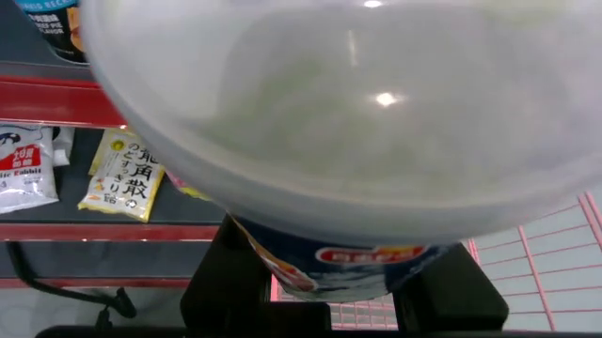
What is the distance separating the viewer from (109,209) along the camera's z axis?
58.6cm

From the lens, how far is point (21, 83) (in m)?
0.230

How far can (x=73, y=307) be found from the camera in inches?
37.02

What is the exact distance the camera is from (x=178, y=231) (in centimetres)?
62.2

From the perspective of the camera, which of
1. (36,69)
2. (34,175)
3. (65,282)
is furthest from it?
(65,282)

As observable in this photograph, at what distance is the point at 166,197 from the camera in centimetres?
62.6

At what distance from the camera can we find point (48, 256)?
3.023ft

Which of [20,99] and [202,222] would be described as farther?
[202,222]

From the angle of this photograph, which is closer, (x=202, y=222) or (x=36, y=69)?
(x=36, y=69)

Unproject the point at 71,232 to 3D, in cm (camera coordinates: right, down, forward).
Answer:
(-44.3, 11.8, 60.0)

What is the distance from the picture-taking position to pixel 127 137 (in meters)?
0.645

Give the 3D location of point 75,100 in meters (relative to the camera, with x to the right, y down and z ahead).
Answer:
(-0.176, -0.056, 0.241)

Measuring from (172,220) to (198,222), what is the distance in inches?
2.02

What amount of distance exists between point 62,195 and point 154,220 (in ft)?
0.604

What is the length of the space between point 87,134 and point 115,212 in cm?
20.0

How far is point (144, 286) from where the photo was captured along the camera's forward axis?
0.948 m

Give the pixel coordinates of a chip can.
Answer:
[357,141]

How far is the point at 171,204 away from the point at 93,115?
0.399 metres
